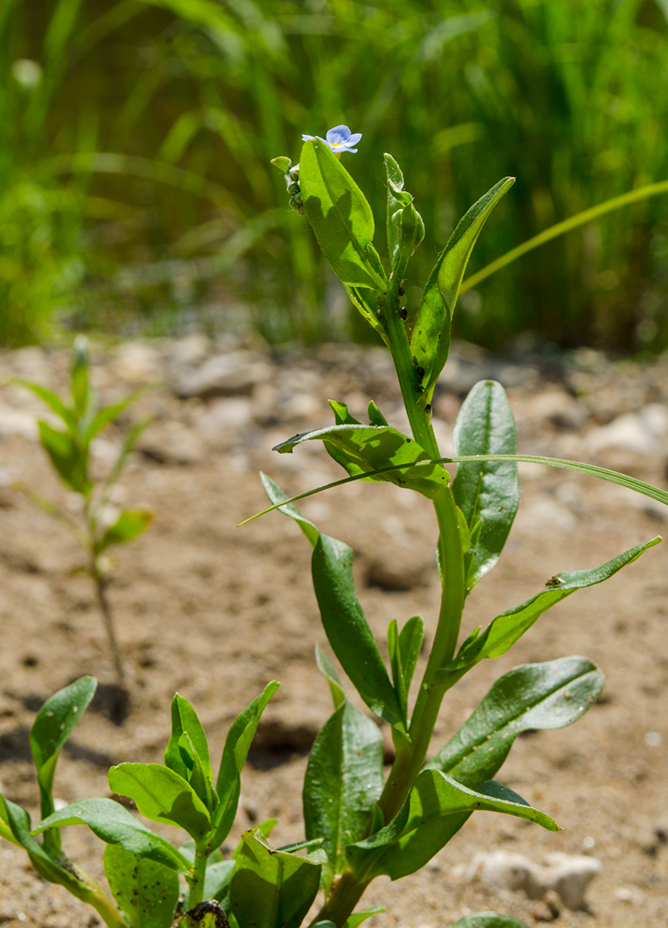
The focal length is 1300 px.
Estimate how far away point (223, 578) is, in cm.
33.8
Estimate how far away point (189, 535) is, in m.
0.36
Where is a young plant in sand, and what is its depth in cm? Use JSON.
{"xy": [86, 482], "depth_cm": 28.7}
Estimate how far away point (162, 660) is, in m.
0.30
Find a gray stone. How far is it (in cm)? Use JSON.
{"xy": [537, 875], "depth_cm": 23.9}
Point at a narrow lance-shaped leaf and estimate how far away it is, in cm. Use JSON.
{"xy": [344, 614], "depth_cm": 20.1}
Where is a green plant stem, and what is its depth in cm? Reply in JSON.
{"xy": [108, 622], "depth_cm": 29.0}
